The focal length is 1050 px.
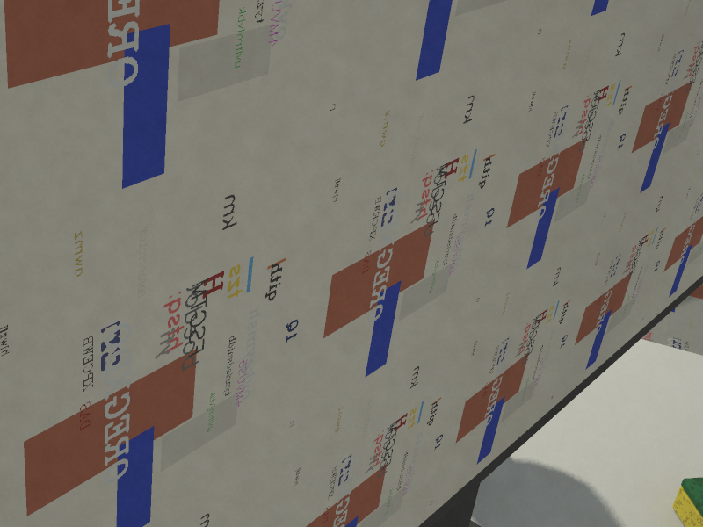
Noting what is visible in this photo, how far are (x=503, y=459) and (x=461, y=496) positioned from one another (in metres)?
0.041

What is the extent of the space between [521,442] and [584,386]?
7.4 centimetres

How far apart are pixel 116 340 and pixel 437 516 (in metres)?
0.290

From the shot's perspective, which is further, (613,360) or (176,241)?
(613,360)

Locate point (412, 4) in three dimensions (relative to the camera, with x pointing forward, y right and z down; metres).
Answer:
(0.306, 0.018, -0.075)

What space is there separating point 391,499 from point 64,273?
253 mm

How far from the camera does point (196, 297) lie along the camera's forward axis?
28.3cm

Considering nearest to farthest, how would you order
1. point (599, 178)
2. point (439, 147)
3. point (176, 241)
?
point (176, 241) → point (439, 147) → point (599, 178)

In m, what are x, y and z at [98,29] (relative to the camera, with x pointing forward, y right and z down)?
(0.218, -0.052, -0.048)

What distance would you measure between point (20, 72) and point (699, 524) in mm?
639

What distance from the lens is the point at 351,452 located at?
15.92 inches

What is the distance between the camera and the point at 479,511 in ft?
2.397

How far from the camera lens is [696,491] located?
2.411ft

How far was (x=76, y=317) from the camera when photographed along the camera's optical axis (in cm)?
25.0

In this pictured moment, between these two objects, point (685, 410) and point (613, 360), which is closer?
point (613, 360)

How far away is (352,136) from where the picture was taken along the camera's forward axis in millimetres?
310

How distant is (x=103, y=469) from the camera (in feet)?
0.929

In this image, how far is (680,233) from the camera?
64.7cm

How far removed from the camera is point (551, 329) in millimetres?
530

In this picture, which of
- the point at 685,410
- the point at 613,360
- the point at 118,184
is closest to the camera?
the point at 118,184

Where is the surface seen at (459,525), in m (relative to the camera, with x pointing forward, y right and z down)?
(0.580, 0.059, 0.145)

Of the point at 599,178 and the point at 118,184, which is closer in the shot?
the point at 118,184

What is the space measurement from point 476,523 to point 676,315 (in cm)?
192.6
